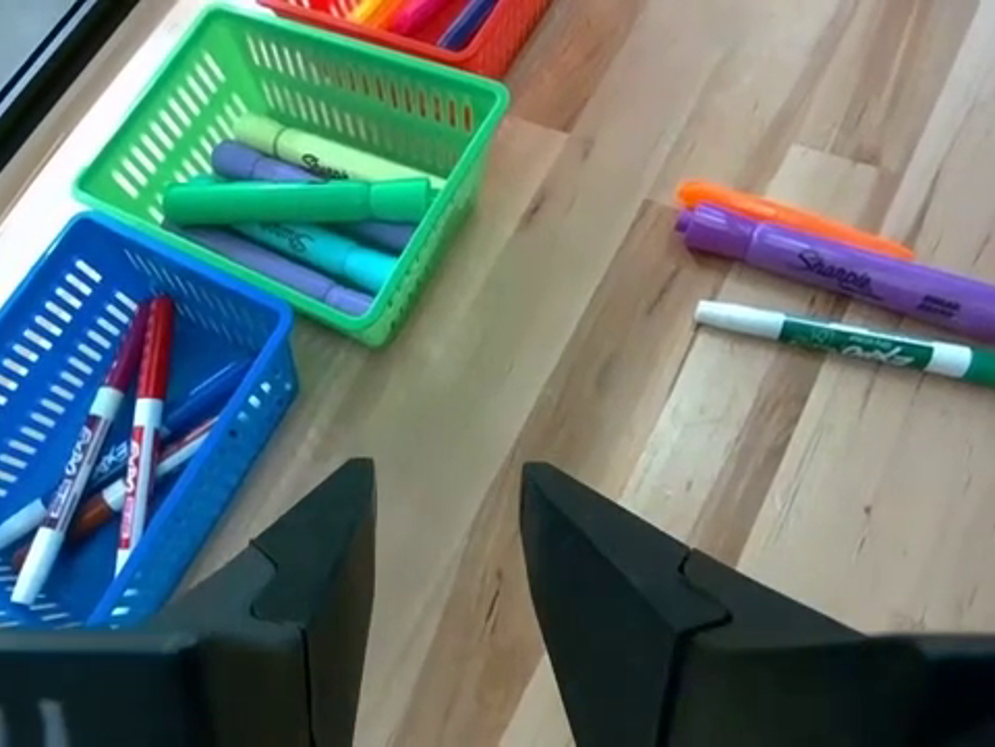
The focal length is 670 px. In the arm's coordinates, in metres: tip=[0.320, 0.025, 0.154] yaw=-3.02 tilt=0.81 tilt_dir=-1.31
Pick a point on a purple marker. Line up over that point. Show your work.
Purple marker: pixel (989, 312)
Where the gripper would land: (489, 613)
Gap right in the image: about 0.182 m
Gap up in the image: about 0.093 m
Image right, in the arm's axes = (cos(yaw), sin(yaw)) = (cos(-3.02), sin(-3.02)) = (-0.993, -0.121)
Image up, in the arm's axes = (-sin(yaw), cos(yaw)) = (0.121, -0.993)
Move = gap right * image right + gap up * image up = 0.182 * (-0.993, -0.121) + 0.093 * (0.121, -0.993) = (-0.169, -0.114) m
Goal = tip + move = (0.320, 0.025) + (-0.169, -0.114) = (0.151, -0.089) m
Length of the move = sqrt((-0.169)^2 + (-0.114)^2) = 0.204 m
Lined up already (within 0.02 m)? 0.204 >= 0.02, so no
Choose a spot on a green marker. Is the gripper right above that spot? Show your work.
Green marker: pixel (981, 366)
Where the gripper would land: (489, 613)
Gap right in the image: about 0.177 m
Gap up in the image: about 0.075 m
Image right, in the arm's axes = (cos(yaw), sin(yaw)) = (cos(-3.02), sin(-3.02)) = (-0.993, -0.121)
Image up, in the arm's axes = (-sin(yaw), cos(yaw)) = (0.121, -0.993)
Move = gap right * image right + gap up * image up = 0.177 * (-0.993, -0.121) + 0.075 * (0.121, -0.993) = (-0.167, -0.096) m
Goal = tip + move = (0.320, 0.025) + (-0.167, -0.096) = (0.153, -0.071) m
Length of the move = sqrt((-0.167)^2 + (-0.096)^2) = 0.193 m
Lined up (within 0.02 m)? 0.193 >= 0.02, so no
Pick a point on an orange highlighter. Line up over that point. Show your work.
Orange highlighter: pixel (770, 210)
Where the gripper would land: (489, 613)
Gap right in the image: about 0.122 m
Gap up in the image: about 0.146 m
Image right, in the arm's axes = (cos(yaw), sin(yaw)) = (cos(-3.02), sin(-3.02)) = (-0.993, -0.121)
Image up, in the arm's axes = (-sin(yaw), cos(yaw)) = (0.121, -0.993)
Move = gap right * image right + gap up * image up = 0.122 * (-0.993, -0.121) + 0.146 * (0.121, -0.993) = (-0.103, -0.160) m
Goal = tip + move = (0.320, 0.025) + (-0.103, -0.160) = (0.217, -0.135) m
Length of the move = sqrt((-0.103)^2 + (-0.160)^2) = 0.190 m
Lined up already (within 0.02 m)? 0.190 >= 0.02, so no
